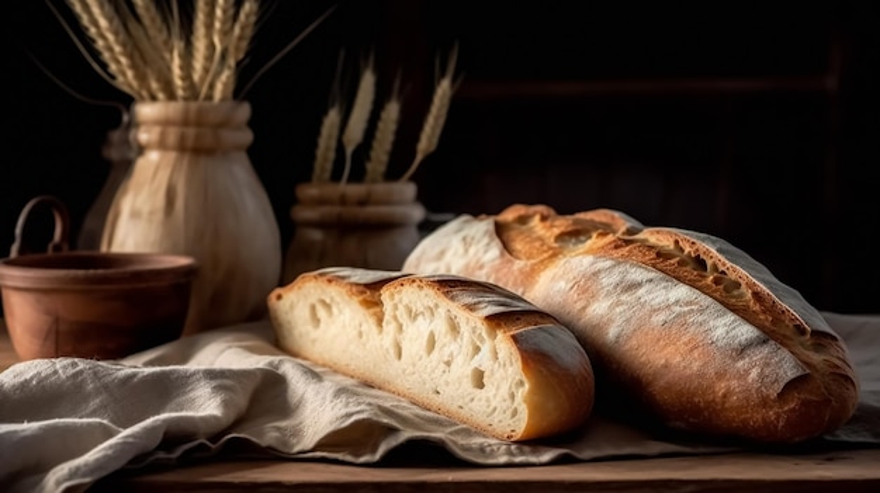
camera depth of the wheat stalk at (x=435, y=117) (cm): 133
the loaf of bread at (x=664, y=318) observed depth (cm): 99
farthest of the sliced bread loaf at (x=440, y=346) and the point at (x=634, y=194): point at (x=634, y=194)
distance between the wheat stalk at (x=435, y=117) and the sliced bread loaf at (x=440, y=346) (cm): 35
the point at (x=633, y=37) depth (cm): 165
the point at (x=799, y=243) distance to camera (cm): 165
